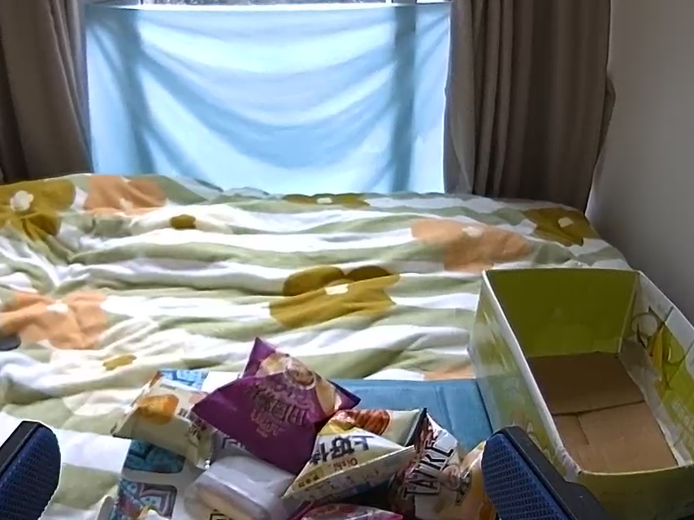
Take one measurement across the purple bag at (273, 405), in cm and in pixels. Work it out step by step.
Real size ≈ 10.1 cm
Edge pixels: (246, 448), (302, 363)
Apparent size = sqrt((302 - 246)^2 + (448 - 363)^2) = 102 px
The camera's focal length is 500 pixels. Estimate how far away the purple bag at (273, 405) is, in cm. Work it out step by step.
Depth = focal length * real size / apparent size = 500 * 10.1 / 102 = 49.5 cm
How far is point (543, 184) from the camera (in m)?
1.52
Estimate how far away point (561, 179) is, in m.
1.47
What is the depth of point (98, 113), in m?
1.59
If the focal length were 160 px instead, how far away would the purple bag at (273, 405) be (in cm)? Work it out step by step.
Depth = focal length * real size / apparent size = 160 * 10.1 / 102 = 15.8 cm
